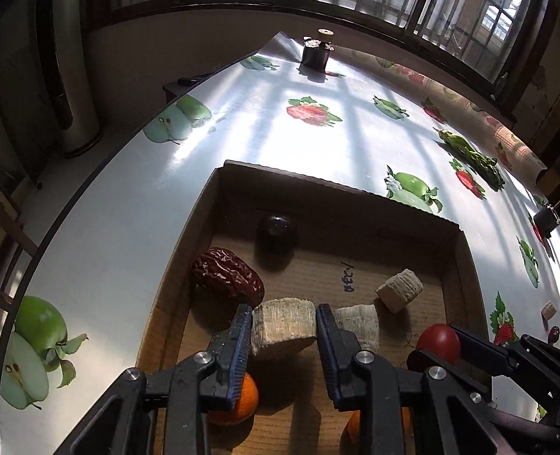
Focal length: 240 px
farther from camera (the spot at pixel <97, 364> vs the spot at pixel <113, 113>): The spot at pixel <113, 113>.
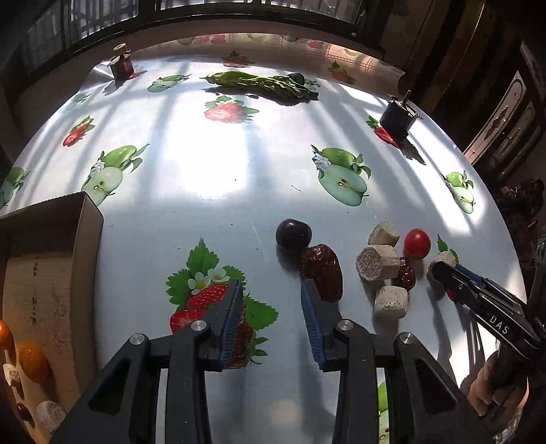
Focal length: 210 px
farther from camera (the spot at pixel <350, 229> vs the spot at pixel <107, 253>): The spot at pixel <350, 229>.
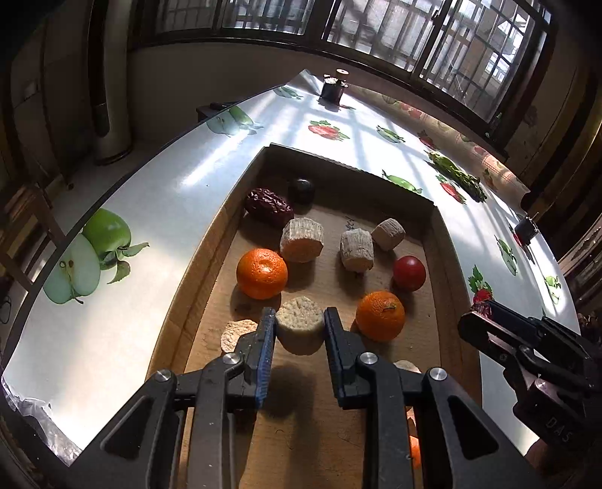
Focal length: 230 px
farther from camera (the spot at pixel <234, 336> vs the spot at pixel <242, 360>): The spot at pixel <234, 336>.
